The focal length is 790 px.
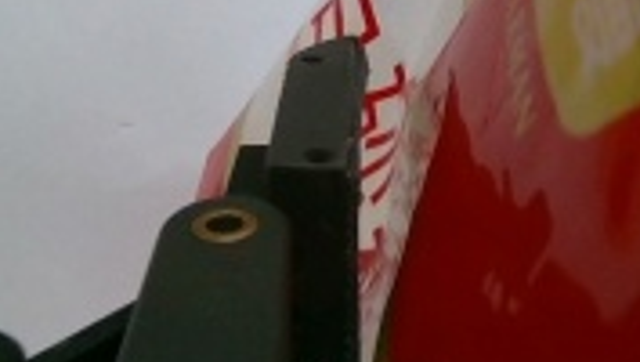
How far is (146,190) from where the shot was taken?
22.7 cm

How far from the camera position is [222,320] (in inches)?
2.70

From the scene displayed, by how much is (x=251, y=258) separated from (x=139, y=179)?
0.520ft

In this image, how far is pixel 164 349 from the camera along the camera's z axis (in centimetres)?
6.6

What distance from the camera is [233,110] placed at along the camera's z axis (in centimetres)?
24.9

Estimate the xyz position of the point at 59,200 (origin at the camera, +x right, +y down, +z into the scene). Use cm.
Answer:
(-7.0, 0.5, 21.8)

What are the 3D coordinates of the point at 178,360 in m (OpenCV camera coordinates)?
(-0.011, 0.014, 0.065)

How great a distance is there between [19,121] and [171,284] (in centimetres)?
17.1

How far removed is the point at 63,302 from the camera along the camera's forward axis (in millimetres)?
205

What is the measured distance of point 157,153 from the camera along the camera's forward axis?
9.19 inches

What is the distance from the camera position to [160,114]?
24.0cm

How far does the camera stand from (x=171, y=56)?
0.252m

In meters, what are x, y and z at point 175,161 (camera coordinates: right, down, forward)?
(-0.042, -0.006, 0.234)

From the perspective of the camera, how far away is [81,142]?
8.99 inches

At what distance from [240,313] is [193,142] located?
0.174 m
